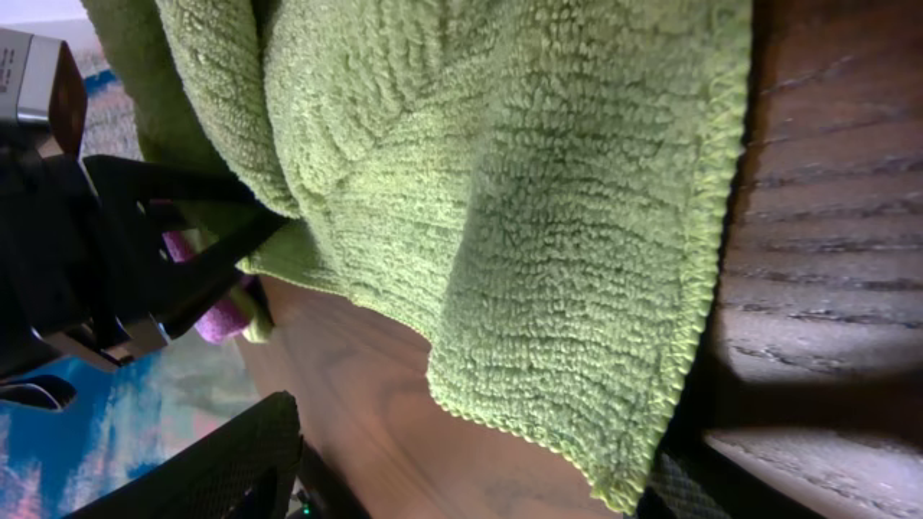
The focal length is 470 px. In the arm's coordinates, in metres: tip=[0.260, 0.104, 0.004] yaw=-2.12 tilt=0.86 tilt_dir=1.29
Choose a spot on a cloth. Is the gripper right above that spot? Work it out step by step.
Cloth: pixel (488, 142)
Where the gripper would land: (465, 422)
Gap right in the image ≈ -0.014 m, after correcting for the viewing angle (in raw pixels, the point is right of the landing spot)
Gap up in the image ≈ 0.051 m
Image right, in the arm's axes = (cos(yaw), sin(yaw)) = (cos(-2.12), sin(-2.12)) = (-0.522, -0.853)
Image up, in the arm's axes = (-sin(yaw), cos(yaw)) = (0.853, -0.522)
Move = gap right * image right + gap up * image up = -0.014 * (-0.522, -0.853) + 0.051 * (0.853, -0.522) = (0.051, -0.015) m
Target = tip + move = (0.260, 0.104) + (0.051, -0.015) = (0.311, 0.089) m
Length of the move = sqrt(0.051^2 + (-0.015)^2) = 0.053 m
Lined up (within 0.02 m)? 0.053 >= 0.02, so no
